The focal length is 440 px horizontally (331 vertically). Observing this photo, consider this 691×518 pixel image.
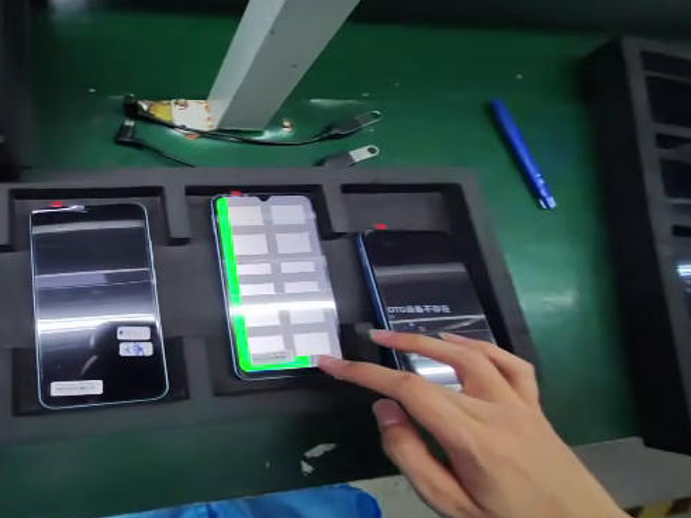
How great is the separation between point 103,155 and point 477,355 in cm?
29.2

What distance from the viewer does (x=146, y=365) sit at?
0.247 metres

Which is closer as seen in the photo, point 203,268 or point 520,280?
point 203,268

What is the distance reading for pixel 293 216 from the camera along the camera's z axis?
32.8 centimetres

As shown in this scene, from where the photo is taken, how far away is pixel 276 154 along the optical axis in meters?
0.361

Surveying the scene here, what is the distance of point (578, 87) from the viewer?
553 millimetres

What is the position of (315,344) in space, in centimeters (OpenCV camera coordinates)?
(-2.1, 7.7, 30.8)

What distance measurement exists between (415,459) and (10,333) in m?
0.242

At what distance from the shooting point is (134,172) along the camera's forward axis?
28.0cm

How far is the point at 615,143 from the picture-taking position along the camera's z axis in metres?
0.535

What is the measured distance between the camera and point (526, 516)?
23.7 centimetres

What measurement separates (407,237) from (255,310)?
14.4 cm

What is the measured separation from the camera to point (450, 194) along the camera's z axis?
1.345ft

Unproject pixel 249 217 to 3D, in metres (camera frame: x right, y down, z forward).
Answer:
(-0.066, -0.039, 0.312)

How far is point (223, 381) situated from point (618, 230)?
1.300ft

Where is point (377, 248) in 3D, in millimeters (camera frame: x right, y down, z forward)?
(20, -11, 362)

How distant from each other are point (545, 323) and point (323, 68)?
0.350 m

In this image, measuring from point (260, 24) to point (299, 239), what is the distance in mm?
173

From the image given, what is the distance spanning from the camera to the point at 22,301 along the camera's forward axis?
0.738 ft
